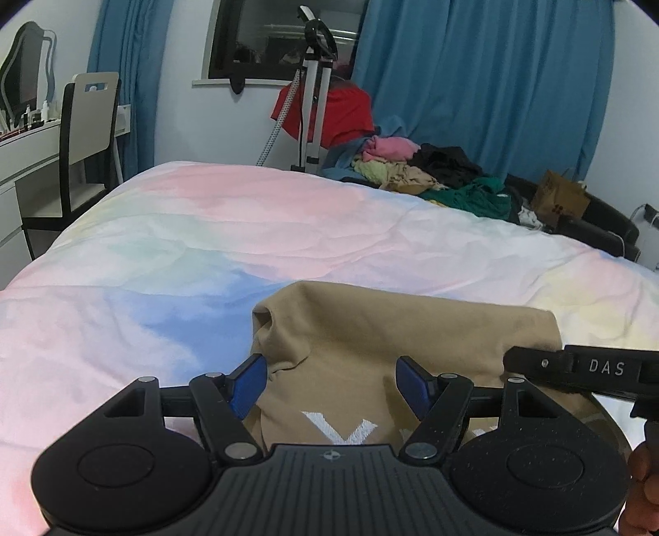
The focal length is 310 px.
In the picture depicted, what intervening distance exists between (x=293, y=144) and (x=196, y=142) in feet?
1.804

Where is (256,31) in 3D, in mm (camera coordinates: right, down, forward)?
(-408, -1383, 1189)

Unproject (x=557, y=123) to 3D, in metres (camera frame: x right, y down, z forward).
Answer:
(1.306, -0.945, 1.218)

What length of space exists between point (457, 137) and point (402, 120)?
0.331 m

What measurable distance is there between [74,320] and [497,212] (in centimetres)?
124.7

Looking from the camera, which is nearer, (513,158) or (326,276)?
(326,276)

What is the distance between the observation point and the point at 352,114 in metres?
1.071

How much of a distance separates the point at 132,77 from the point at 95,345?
67.40 inches

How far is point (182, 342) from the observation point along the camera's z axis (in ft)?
0.664

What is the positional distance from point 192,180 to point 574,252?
77.3cm

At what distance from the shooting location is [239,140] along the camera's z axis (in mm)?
1422

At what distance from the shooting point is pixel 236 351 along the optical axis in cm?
20.8

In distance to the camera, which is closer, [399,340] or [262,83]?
[399,340]

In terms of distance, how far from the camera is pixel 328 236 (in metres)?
0.390

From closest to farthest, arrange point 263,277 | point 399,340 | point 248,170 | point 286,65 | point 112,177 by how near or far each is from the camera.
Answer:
point 399,340, point 263,277, point 248,170, point 112,177, point 286,65

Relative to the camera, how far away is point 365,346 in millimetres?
157

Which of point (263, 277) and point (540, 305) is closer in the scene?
point (263, 277)

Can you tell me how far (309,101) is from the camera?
0.864 metres

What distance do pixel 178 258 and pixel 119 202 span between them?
0.188m

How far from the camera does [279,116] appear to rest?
40.61 inches

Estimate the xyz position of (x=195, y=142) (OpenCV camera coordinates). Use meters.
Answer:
(-0.745, -0.784, 1.414)

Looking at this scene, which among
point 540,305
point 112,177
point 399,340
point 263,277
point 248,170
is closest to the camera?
point 399,340

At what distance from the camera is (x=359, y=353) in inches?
6.20
